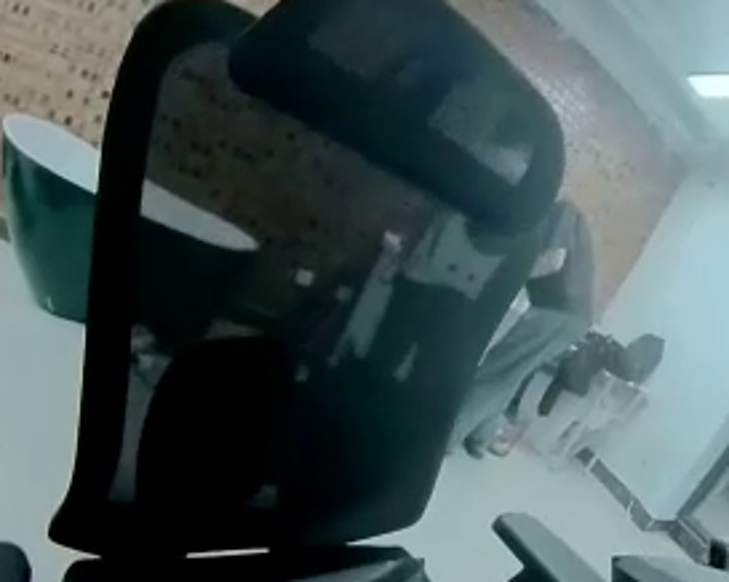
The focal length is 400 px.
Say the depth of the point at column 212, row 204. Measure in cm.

Approx. 40 cm.

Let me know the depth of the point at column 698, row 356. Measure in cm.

Approx. 199 cm.

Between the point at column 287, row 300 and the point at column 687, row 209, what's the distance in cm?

Approx. 329 cm.

